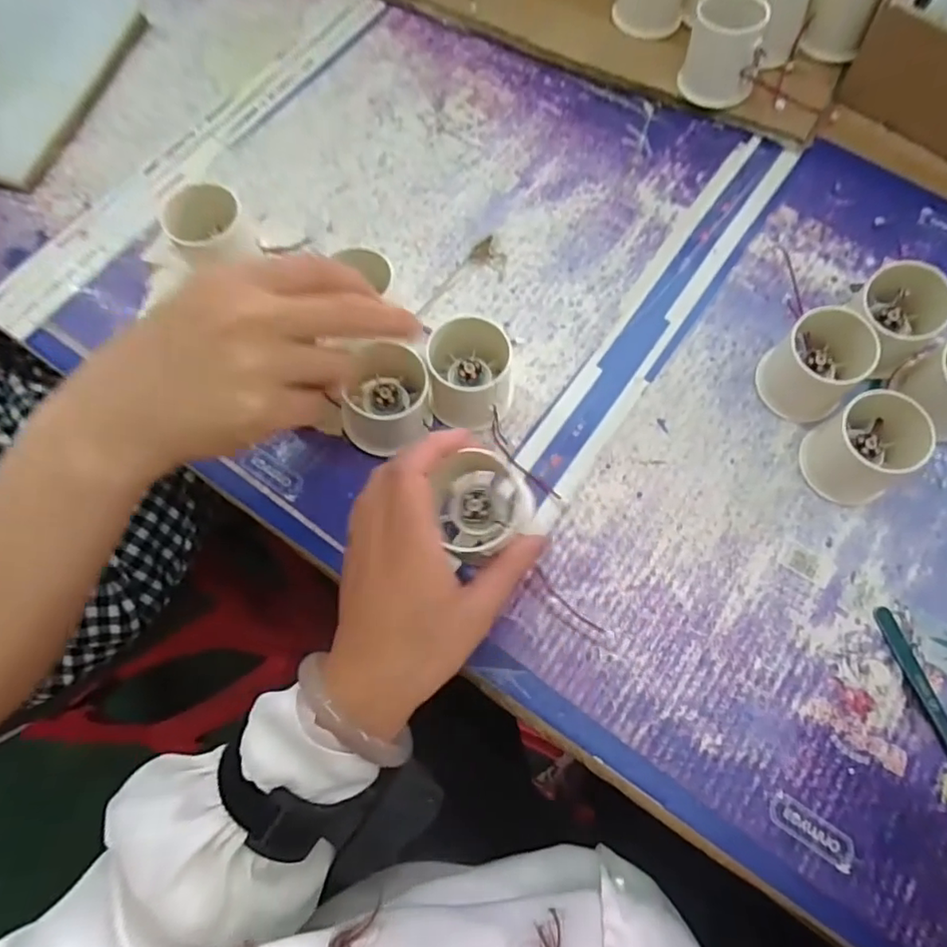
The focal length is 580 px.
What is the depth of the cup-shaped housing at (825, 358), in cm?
36.9
